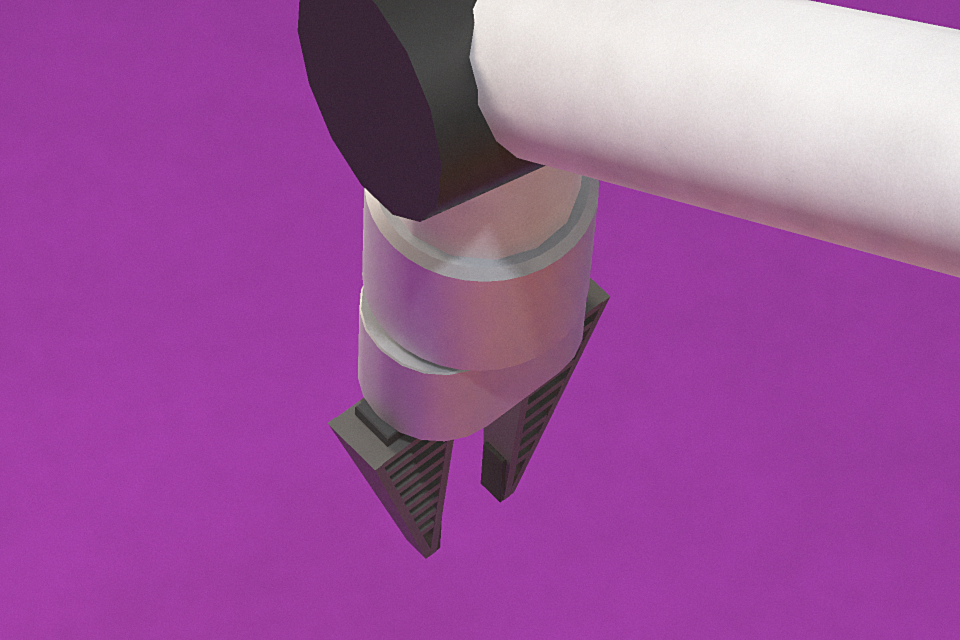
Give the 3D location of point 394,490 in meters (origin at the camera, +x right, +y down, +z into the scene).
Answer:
(-0.028, 0.057, 1.399)

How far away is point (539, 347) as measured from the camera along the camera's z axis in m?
1.33

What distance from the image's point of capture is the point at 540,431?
1462 millimetres

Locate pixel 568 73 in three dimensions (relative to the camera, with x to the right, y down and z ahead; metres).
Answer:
(0.024, -0.068, 1.164)

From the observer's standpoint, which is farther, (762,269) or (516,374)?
(762,269)

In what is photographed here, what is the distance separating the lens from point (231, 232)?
9.185 feet

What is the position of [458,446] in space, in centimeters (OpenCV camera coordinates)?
(-1.3, 7.9, 262.3)

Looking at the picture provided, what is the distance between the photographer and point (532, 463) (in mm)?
2607

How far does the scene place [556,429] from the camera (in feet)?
8.63

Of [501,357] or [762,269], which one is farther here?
[762,269]

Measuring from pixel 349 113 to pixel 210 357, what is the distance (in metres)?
1.46

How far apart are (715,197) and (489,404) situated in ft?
0.83

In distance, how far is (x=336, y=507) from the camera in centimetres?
258.6

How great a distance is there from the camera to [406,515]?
1426 mm

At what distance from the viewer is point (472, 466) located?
2.61 metres

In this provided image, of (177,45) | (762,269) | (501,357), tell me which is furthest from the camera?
(177,45)

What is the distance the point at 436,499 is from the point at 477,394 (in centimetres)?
9.1

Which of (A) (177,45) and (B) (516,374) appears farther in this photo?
(A) (177,45)

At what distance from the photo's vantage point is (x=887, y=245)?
3.507ft

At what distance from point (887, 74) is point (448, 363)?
304 mm

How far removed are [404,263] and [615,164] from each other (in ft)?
0.50

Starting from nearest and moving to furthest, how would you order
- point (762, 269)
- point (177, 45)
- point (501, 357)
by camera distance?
point (501, 357) < point (762, 269) < point (177, 45)
